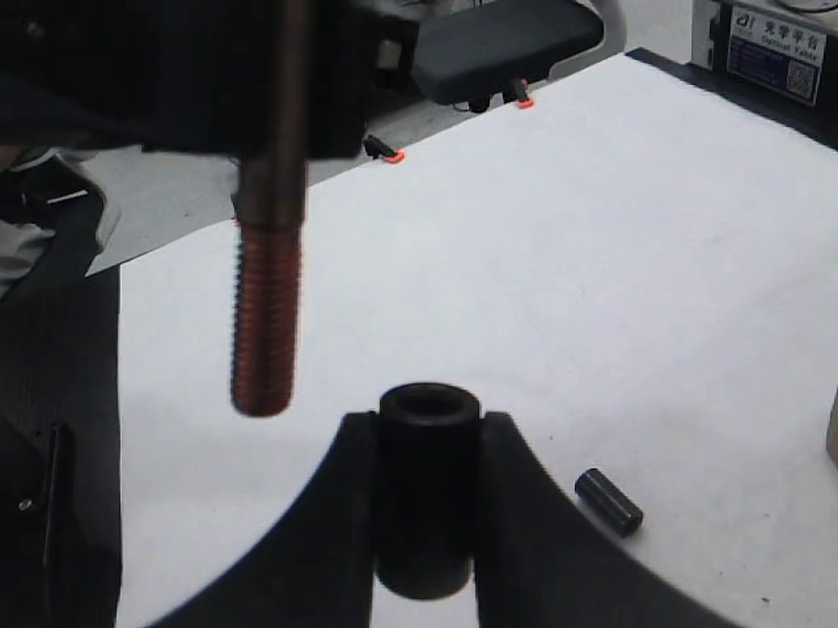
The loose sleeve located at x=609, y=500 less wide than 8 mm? no
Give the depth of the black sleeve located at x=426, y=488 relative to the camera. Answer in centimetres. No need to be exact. Somewhere near 10 cm.
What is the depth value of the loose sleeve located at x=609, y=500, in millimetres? Approximately 335 mm.
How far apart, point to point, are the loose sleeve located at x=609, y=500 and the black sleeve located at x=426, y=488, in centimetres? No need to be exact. 26 cm or so.
